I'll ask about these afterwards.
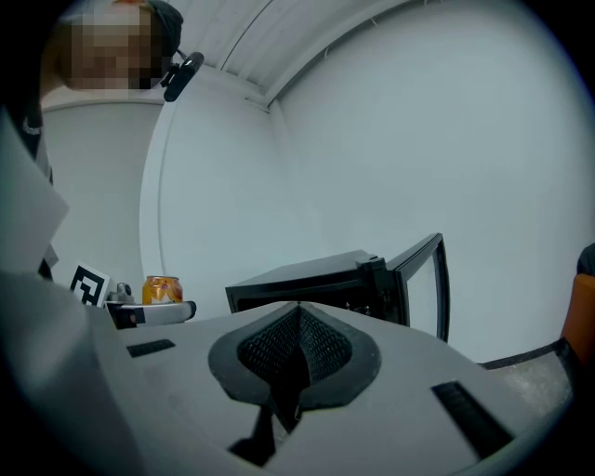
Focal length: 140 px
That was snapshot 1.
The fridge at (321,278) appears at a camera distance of 26.8 cm.
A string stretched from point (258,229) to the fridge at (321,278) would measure 69.2 cm.
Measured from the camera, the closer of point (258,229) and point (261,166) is point (258,229).
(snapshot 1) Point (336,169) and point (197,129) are 100.7 cm apart.
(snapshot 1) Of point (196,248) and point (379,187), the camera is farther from point (379,187).
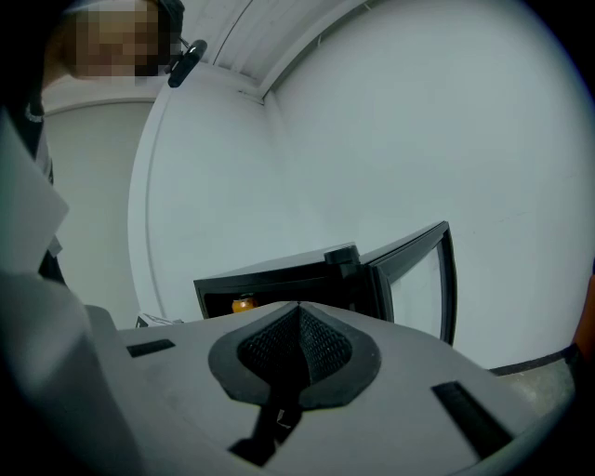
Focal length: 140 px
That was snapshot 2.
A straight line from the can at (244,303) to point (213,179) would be 77.4 cm long.
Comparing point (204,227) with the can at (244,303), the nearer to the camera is the can at (244,303).
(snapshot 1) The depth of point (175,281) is 17.0 cm.
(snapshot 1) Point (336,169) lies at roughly 89.0 cm from the camera.
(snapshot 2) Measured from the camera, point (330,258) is 14.8 cm away.
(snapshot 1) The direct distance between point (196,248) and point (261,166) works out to 75.9 cm.
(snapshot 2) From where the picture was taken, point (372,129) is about 60.9 cm away.
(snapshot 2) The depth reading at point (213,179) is 73.5 cm.
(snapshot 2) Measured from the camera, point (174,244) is 54.9 cm away.
